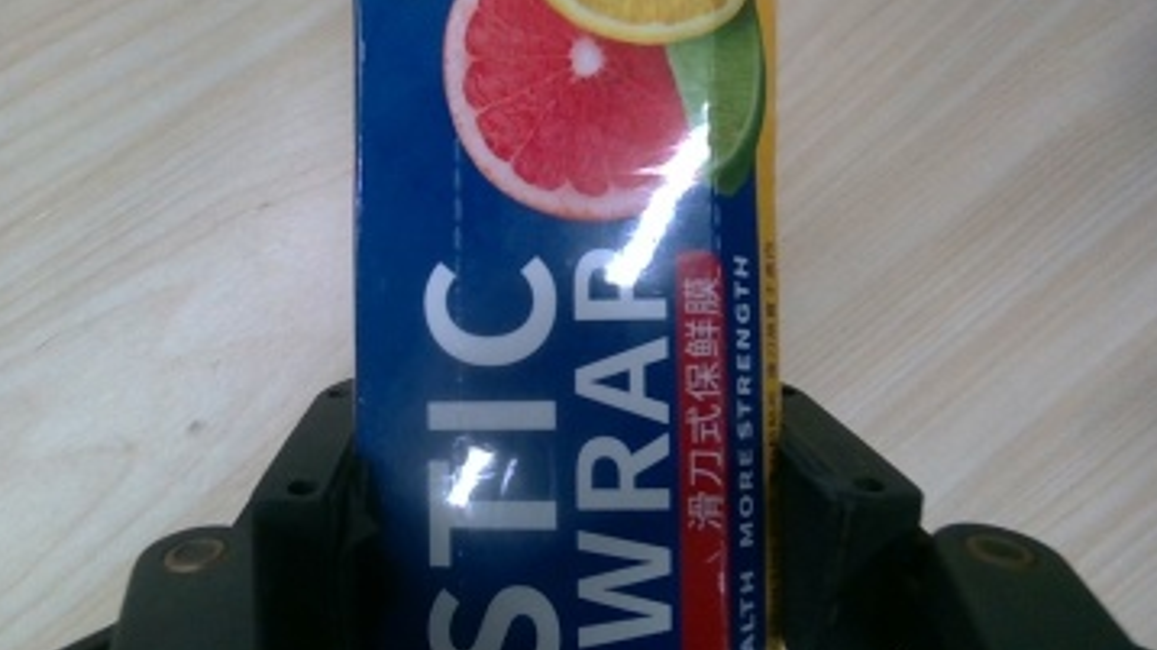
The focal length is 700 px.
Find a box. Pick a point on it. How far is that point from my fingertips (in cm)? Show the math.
Where the fingertips would meet: pixel (551, 422), depth ≈ 11.2 cm
Box: pixel (567, 383), depth ≈ 6.7 cm
Forward = object depth − fingertip depth = 6.7 − 11.2 = -4.5 cm
Right of the fingertips ≈ -0.3 cm
Down from the fingertips ≈ -0.6 cm
Total distance = √(forward² + right² + down²) = √((-4.5)² + (-0.3)² + (-0.6)²) = 4.5 cm
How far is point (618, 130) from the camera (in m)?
0.067
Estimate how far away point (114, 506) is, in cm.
14.9
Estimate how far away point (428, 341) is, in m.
0.069
